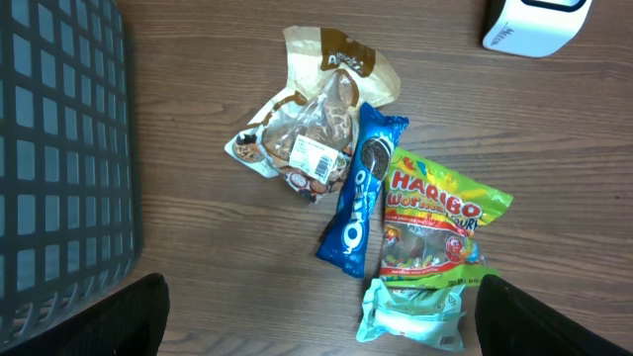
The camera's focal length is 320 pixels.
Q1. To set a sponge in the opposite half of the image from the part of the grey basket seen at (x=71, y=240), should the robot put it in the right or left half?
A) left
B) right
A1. B) right

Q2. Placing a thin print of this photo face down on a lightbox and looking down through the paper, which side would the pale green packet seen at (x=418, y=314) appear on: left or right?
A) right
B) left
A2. B) left

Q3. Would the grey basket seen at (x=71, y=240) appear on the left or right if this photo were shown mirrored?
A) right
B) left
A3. A) right

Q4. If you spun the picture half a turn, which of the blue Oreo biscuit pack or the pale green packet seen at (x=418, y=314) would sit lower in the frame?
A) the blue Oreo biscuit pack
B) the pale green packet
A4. A) the blue Oreo biscuit pack

